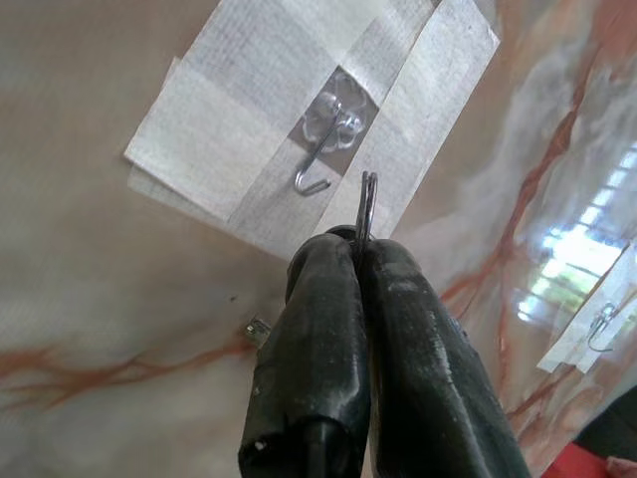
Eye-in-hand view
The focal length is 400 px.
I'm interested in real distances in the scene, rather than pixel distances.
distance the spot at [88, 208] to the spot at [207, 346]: 5.7 centimeters.
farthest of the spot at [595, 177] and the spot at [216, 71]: The spot at [595, 177].
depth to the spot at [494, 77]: 13.8 centimeters.
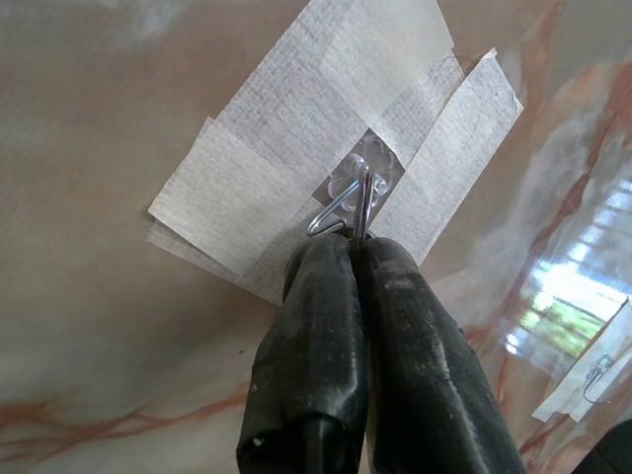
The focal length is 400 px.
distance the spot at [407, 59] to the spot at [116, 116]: 7.1 centimeters.
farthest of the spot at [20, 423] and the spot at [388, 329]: The spot at [20, 423].
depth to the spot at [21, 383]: 8.9 centimeters.
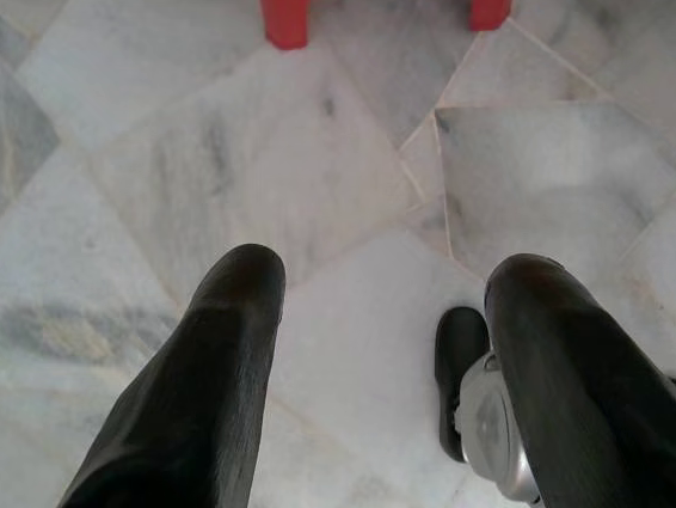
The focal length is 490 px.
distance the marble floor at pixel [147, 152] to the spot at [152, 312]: 22.1 centimeters.
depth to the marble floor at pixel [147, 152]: 67.9 centimeters.
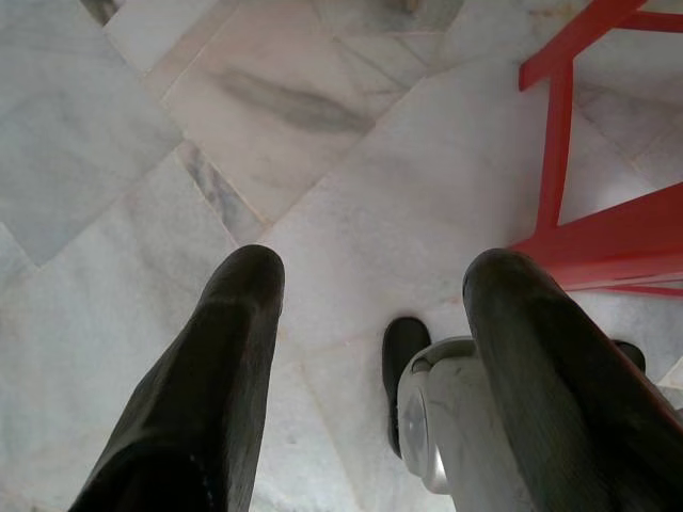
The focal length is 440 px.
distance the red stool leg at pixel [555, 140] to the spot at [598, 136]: 16.2 centimeters.
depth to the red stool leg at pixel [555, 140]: 50.5 centimeters.
